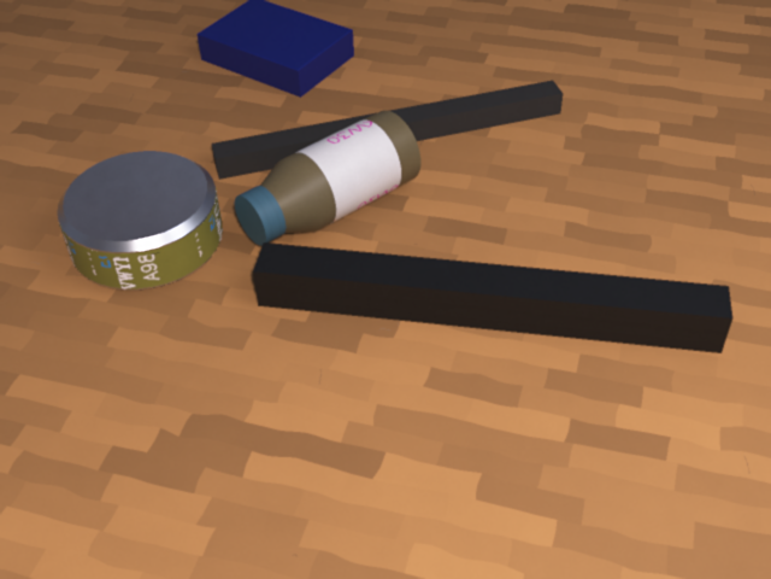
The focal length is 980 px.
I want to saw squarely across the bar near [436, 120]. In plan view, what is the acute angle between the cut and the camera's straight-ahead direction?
16°
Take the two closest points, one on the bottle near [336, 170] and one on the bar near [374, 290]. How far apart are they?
0.9 cm
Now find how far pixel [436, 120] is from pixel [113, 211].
20.8 cm
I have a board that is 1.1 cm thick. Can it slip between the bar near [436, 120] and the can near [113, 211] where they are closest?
Yes
